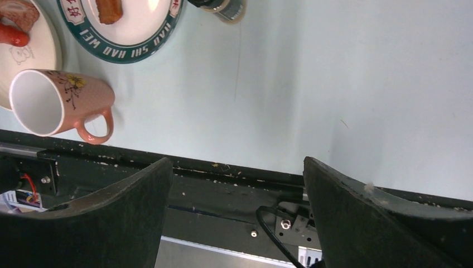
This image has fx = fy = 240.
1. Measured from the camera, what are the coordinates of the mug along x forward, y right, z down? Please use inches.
(12.1, -7.9, -1.8)
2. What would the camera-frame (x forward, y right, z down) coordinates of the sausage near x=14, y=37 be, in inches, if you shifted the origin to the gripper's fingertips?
(8.7, -13.7, -6.6)
